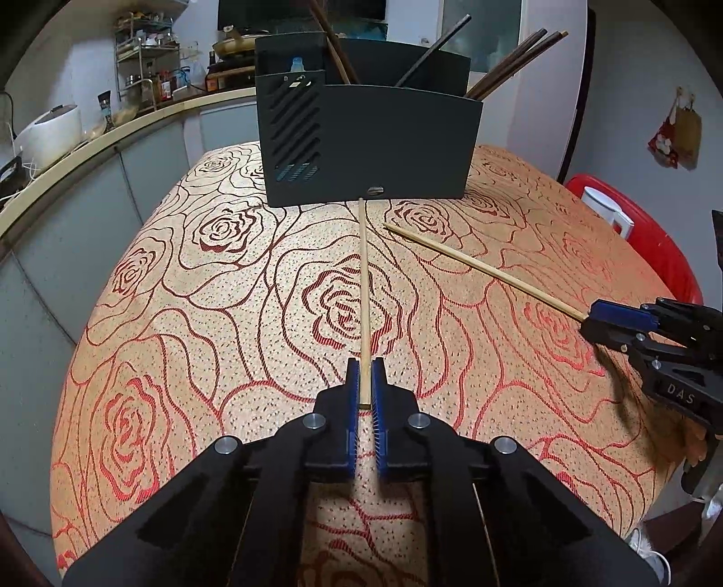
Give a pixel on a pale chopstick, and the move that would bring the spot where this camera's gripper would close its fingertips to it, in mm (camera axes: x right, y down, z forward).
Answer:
(364, 288), offset (2, -42, 43)

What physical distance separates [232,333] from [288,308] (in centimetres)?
3.6

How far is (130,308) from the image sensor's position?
0.150m

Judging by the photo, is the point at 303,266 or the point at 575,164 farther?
the point at 575,164

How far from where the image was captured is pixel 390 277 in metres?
0.182

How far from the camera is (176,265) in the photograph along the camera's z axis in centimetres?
18.3

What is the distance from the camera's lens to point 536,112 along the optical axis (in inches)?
26.36

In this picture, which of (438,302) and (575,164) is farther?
(575,164)

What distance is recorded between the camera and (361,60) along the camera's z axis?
18.8 centimetres

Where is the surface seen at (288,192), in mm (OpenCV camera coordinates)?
(-68, -100, 240)

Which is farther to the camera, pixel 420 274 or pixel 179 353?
pixel 420 274

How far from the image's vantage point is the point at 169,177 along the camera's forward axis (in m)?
0.760

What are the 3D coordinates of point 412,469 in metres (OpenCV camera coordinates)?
(0.013, 0.042, 0.059)

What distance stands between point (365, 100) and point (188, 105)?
104.0 cm

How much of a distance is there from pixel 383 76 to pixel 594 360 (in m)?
0.298

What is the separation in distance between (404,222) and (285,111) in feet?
0.461

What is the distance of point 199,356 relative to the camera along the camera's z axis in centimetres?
13.1

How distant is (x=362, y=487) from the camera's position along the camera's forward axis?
9.4 cm
